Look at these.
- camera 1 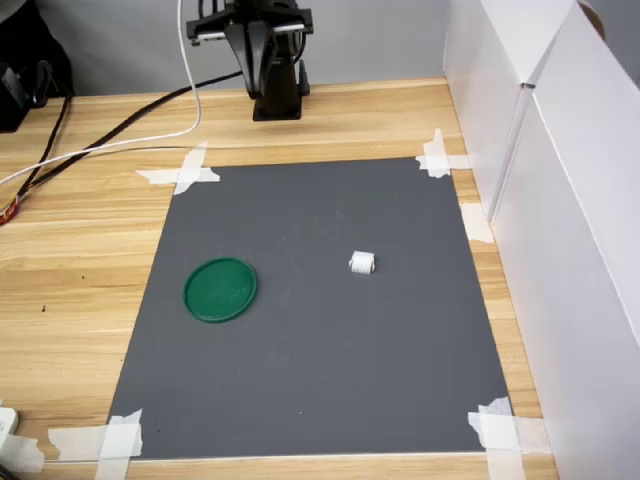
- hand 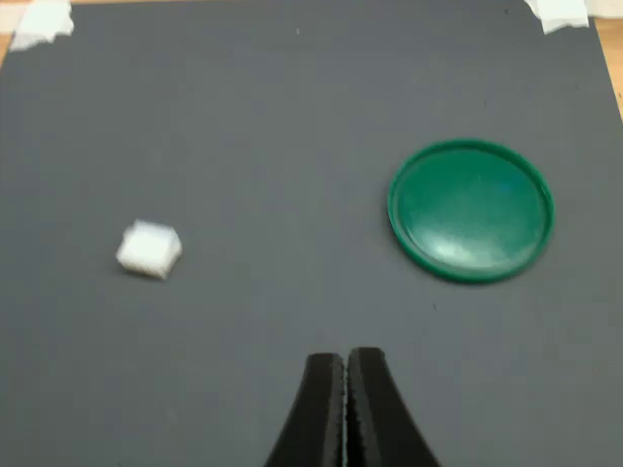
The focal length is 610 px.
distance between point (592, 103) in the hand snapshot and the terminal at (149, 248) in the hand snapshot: 10in
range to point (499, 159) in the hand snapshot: 13in
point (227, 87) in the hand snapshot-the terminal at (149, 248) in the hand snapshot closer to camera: the terminal at (149, 248) in the hand snapshot
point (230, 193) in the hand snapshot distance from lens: 14in
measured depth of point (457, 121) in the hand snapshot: 14in
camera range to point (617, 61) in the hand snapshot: 15in
